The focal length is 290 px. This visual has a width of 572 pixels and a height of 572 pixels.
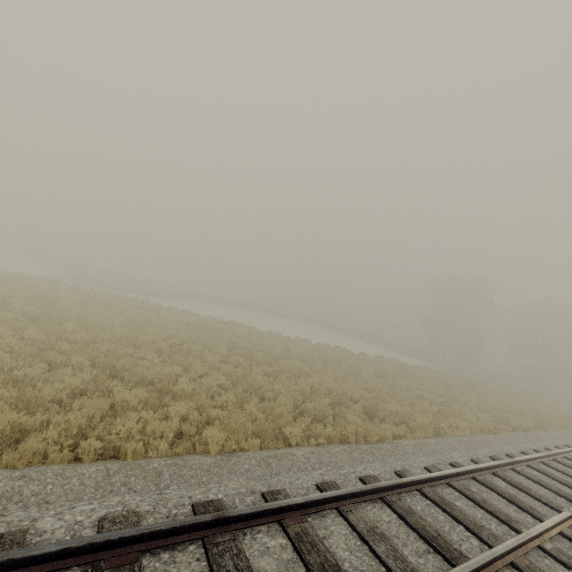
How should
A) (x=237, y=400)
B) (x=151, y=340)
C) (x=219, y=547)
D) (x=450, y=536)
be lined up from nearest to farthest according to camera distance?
(x=219, y=547) → (x=450, y=536) → (x=237, y=400) → (x=151, y=340)

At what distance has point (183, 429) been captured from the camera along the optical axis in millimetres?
6465

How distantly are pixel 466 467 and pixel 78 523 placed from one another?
7606 mm

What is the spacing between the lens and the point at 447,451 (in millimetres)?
8352

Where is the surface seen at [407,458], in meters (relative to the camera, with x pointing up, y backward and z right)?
(-4.38, -7.25, 3.07)

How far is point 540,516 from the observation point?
5750mm

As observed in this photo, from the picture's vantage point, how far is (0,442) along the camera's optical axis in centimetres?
479

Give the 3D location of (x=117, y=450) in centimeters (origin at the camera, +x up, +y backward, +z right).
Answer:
(-320, -555, -327)

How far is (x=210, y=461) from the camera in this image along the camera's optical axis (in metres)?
5.18

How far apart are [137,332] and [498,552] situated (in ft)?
45.4

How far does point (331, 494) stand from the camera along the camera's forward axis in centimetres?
449

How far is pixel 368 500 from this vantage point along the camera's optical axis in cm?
496

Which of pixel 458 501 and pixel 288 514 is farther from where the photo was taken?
pixel 458 501

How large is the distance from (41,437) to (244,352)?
10.1 metres

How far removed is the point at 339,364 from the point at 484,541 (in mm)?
13945

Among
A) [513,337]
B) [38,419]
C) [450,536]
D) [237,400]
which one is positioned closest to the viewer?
[450,536]

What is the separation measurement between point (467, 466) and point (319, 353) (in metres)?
13.4

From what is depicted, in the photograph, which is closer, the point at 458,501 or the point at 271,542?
the point at 271,542

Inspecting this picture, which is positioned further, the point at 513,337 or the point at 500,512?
the point at 513,337

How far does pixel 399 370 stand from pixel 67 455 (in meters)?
22.1
